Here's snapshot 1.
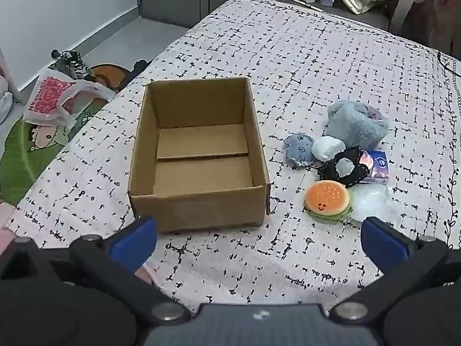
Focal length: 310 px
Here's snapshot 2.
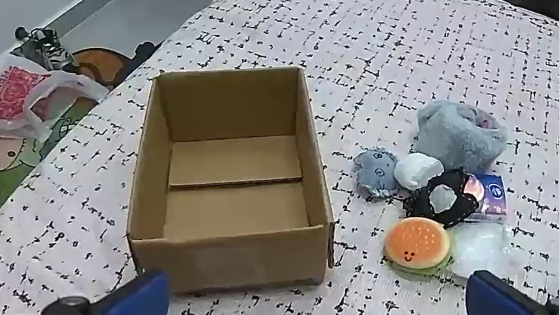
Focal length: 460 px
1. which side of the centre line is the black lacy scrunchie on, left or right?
right
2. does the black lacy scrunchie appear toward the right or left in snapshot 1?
right
